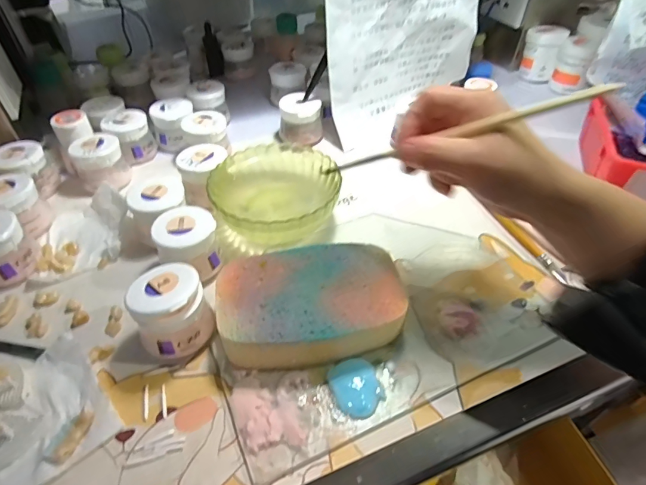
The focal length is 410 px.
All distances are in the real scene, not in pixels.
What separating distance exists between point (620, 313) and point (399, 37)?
385mm

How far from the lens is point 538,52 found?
2.031ft

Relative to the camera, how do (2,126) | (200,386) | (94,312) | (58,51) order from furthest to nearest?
1. (58,51)
2. (2,126)
3. (94,312)
4. (200,386)

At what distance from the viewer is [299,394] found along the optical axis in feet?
0.91

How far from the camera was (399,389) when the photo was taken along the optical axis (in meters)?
0.28

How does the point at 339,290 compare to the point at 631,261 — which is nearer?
the point at 631,261

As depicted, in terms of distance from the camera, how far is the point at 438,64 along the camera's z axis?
0.54m

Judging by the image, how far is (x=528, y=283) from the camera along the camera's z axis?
0.35 metres

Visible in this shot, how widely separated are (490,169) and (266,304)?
6.72 inches

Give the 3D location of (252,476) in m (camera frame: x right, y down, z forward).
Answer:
(-0.043, 0.140, 0.243)

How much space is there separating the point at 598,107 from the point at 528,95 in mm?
213

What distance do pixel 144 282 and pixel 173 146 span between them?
0.902ft

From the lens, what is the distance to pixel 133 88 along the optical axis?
59.7cm

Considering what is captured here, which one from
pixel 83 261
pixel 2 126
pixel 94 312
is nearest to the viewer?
pixel 94 312

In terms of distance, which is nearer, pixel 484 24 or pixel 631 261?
pixel 631 261

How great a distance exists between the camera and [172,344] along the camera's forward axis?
28.6cm

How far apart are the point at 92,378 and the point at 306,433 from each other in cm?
15.5

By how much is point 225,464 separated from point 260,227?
0.17m

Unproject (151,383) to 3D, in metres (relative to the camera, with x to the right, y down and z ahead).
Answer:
(-0.122, 0.100, 0.287)

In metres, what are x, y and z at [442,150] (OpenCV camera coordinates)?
(0.073, -0.056, 0.253)

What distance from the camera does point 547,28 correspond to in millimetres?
636

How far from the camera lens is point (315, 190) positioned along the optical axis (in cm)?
41.0

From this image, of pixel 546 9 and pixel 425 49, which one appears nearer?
pixel 425 49
